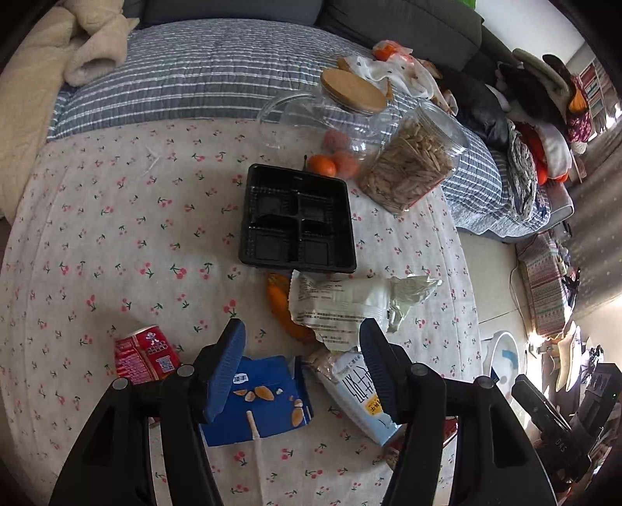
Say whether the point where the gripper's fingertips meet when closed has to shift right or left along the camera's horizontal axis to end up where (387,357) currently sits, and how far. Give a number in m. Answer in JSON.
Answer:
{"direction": "right", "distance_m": 0.032}

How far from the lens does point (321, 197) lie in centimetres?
27.9

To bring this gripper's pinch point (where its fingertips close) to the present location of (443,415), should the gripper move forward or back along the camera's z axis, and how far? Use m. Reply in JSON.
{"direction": "back", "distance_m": 0.081}

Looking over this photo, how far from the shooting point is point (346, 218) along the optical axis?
254mm

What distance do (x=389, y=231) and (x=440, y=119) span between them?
16.6cm

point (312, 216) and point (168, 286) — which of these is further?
point (312, 216)

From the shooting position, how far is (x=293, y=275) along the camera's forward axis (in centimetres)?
22.2

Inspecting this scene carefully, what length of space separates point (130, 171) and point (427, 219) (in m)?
0.434

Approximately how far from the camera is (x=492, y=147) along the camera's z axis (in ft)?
1.721

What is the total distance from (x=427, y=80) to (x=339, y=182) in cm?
48.7

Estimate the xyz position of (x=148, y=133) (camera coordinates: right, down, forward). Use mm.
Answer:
(-217, -179, 244)

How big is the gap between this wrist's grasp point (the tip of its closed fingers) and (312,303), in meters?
0.065

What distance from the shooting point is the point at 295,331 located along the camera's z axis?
213mm

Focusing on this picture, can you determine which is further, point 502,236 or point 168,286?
point 502,236

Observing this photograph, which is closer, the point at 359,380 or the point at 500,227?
the point at 359,380

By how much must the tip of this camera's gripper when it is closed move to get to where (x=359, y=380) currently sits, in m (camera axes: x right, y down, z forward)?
(0.048, 0.068, 0.055)

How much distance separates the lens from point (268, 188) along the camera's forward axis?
0.264m

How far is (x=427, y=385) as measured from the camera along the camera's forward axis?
0.209 feet

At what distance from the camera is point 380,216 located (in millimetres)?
312

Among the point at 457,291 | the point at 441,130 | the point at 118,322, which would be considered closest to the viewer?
the point at 118,322

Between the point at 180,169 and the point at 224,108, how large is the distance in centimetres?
12.3

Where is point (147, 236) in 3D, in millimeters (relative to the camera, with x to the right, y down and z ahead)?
(-163, -27, 210)

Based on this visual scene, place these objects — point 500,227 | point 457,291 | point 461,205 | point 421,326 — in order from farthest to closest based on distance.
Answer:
1. point 500,227
2. point 461,205
3. point 457,291
4. point 421,326

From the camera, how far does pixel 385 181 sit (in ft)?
0.951

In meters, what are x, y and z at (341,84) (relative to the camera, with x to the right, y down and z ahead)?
(0.039, -0.188, 0.199)

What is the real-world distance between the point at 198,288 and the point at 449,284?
1.110 ft

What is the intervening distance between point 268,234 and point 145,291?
0.140 meters
